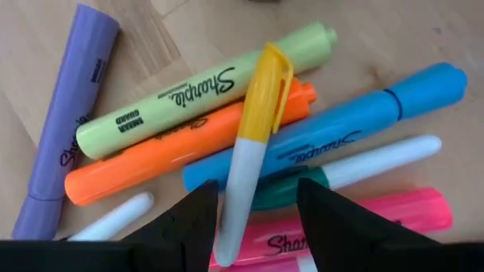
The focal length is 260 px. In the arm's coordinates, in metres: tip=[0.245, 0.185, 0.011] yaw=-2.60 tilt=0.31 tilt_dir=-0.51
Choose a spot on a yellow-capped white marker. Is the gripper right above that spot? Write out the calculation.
Yellow-capped white marker: at (249, 147)
Spot straight below the gripper: (255, 187)
Error right in the image ≈ -0.001 m
Error up in the image ≈ 0.019 m
Image right, in the arm's axes = (cos(yaw), sin(yaw)) = (cos(-2.60), sin(-2.60)) = (-0.857, -0.516)
Image up, in the arm's axes = (-sin(yaw), cos(yaw)) = (0.516, -0.857)
Move = error right × image right + error up × image up = -0.001 × (-0.857, -0.516) + 0.019 × (0.516, -0.857) = (0.011, -0.016) m
Target = tip + move = (0.245, 0.185) + (0.011, -0.016) = (0.256, 0.169) m
Distance to move = √(0.011² + (-0.016)²) = 0.019 m
Lined up (within 0.02 m)? 0.019 < 0.02, so yes
